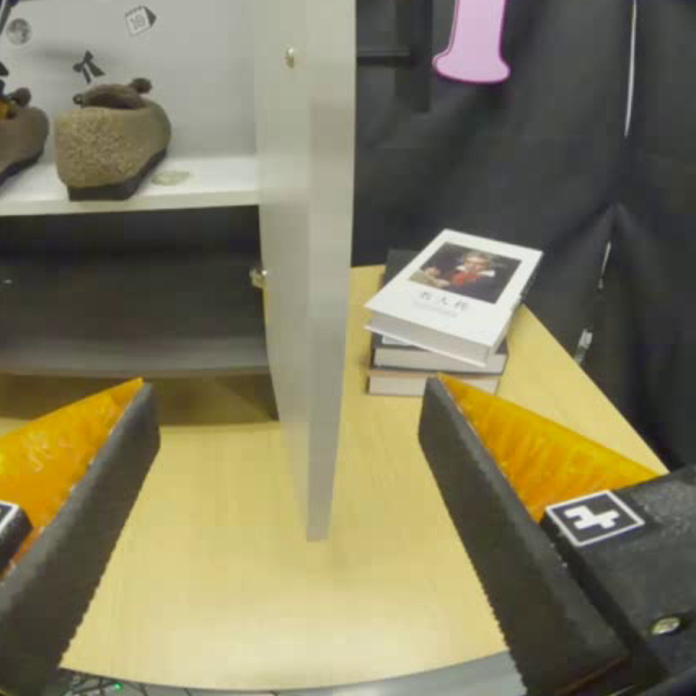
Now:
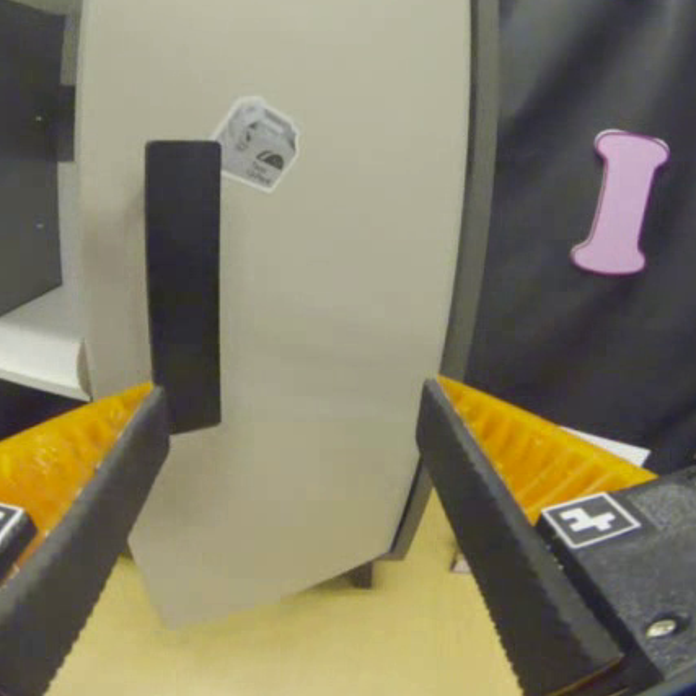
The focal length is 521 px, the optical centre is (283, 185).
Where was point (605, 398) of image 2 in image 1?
[494, 213]
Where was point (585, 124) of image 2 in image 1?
out of view
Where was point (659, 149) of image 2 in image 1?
out of view
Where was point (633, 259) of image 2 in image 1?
[496, 68]
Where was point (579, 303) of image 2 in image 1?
[447, 112]
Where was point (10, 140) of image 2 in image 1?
out of view
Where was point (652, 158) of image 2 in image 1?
out of view
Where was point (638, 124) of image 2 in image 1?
out of view
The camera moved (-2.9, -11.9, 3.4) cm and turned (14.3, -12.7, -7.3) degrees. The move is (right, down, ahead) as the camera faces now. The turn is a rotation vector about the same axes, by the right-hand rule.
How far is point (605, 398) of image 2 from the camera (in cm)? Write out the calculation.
In image 1: (494, 213)
Lens distortion: too large to triangulate
Estimated depth ≈ 83.7 cm
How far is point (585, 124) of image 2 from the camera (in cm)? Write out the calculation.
In image 1: out of view, so can't triangulate
Estimated depth ≈ 84.9 cm
